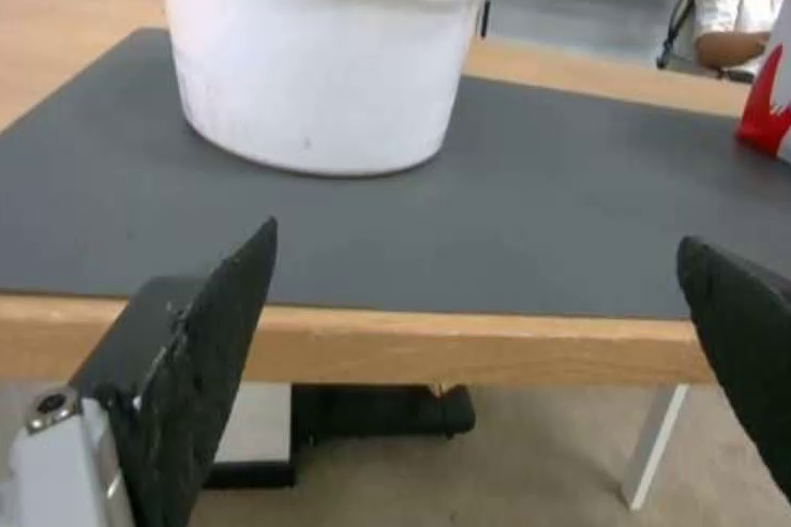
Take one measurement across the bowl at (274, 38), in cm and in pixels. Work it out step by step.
Physical size ≈ 19.0 cm
Opposite edges: (165, 9), (458, 88)
Size in pixels = √((458 - 165)² + (88 - 9)²) = 303 px
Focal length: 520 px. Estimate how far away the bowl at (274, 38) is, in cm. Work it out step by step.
Distance from the camera = focal length × physical size / size in pixels = 520 × 19.0 / 303 = 32.6 cm
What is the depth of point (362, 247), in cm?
28.9
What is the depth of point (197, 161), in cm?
33.0
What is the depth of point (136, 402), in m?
0.076
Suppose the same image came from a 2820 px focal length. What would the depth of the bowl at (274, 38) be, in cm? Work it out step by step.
Distance from the camera = focal length × physical size / size in pixels = 2820 × 19.0 / 303 = 176.8 cm
